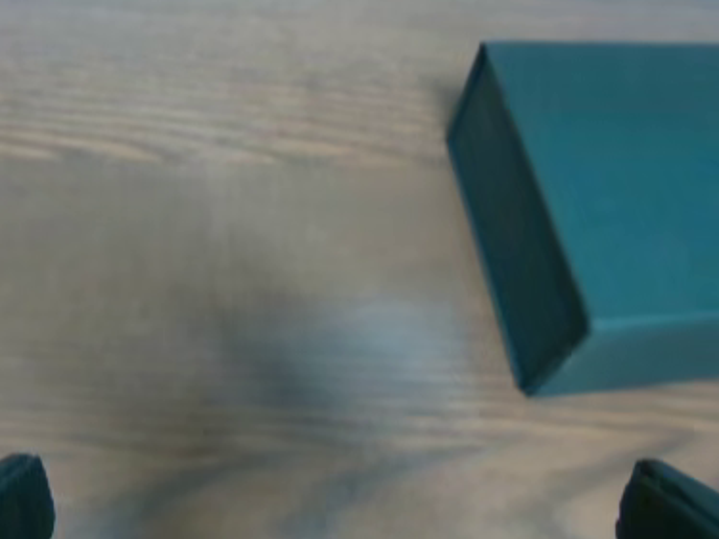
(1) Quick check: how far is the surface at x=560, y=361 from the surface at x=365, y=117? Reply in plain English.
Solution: Looks like 8.3 inches.
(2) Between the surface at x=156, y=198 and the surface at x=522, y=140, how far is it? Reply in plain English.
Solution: Straight line: 8.1 inches.
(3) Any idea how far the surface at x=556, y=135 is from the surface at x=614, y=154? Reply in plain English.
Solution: 1.2 inches
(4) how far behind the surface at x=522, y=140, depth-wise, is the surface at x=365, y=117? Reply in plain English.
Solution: Roughly 4.2 inches.
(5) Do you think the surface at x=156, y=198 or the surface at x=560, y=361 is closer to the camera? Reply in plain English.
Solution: the surface at x=560, y=361
